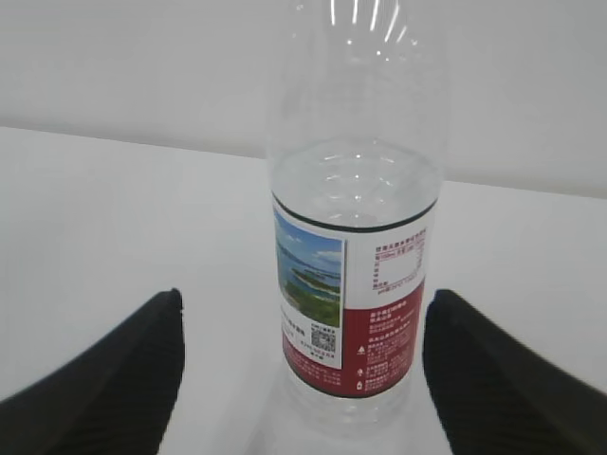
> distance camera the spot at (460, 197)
It's about 382mm away.
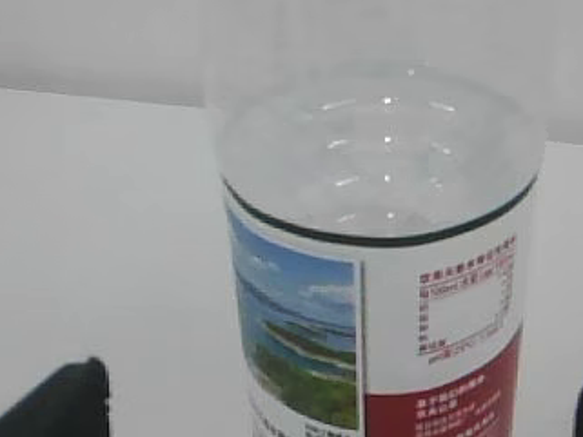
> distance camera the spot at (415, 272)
It's about 153mm away.
